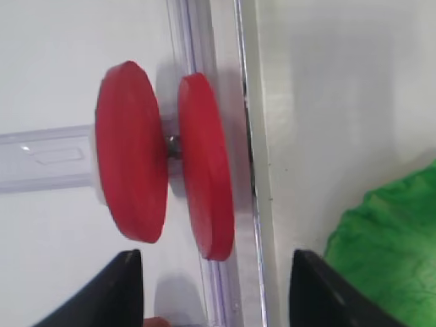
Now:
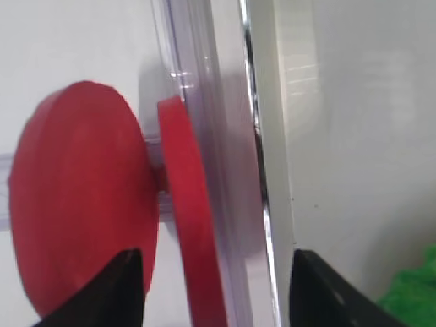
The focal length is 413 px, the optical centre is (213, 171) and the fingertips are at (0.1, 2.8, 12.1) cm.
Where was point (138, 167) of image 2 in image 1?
[156, 138]
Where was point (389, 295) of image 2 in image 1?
[339, 227]
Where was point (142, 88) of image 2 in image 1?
[158, 81]
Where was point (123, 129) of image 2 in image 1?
[150, 106]
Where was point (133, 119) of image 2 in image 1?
[154, 100]
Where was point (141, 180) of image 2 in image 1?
[157, 148]
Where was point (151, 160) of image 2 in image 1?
[164, 134]
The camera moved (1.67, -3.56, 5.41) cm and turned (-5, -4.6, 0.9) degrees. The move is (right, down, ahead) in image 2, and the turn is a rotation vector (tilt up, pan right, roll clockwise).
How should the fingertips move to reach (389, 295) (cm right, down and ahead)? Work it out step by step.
In image 1: (339, 227)
Lens distortion: small
Without the rotation = (339, 227) rotated by (5, 4.6, -0.9) degrees = (376, 189)
Shift in y = 189 - 295 = -106 px
Pixels from centre = 189 - 171 = 18 px
Depth = (focal length × move down - pixels from centre × move ahead) / shift = (413 × (-3.56) - 18 × 5.41) / (-106) = (-1470.28 - 97.38) / (-106) = -1567.66 / (-106) = 14.8 cm
Right of the camera = (x - centre x) × depth / focal length = (389 - 213) × 14.8 / 413 = 6.3 cm
Down from the camera = (y - centre y) × depth / focal length = (295 - 171) × 14.8 / 413 = 4.4 cm
Offset = (right, down, depth) - fingertips = (6.3, 4.4, 14.8) - (0.1, 2.8, 12.1) = (6.2, 1.6, 2.7) cm
Between the fingers? no
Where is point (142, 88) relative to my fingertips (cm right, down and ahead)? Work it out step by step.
In image 1: (158, 81)
Lens distortion: small
Without the rotation = (158, 81) rotated by (5, 4.6, -0.9) degrees = (189, 44)
Shift in x = 189 - 142 = 47 px
Pixels from centre = 189 - 213 = -24 px
Depth = (focal length × move right - pixels from centre × move ahead) / shift = (413 × 1.67 - (-24) × 5.41) / 47 = (689.71 - (-129.84)) / 47 = 819.55 / 47 = 17.4 cm
Right of the camera = (x - centre x) × depth / focal length = (142 - 213) × 17.4 / 413 = -3.0 cm
Down from the camera = (y - centre y) × depth / focal length = (88 - 171) × 17.4 / 413 = -3.5 cm
Offset = (right, down, depth) - fingertips = (-3.0, -3.5, 17.4) - (0.1, 2.8, 12.1) = (-3.1, -6.3, 5.3) cm
Between the fingers? no
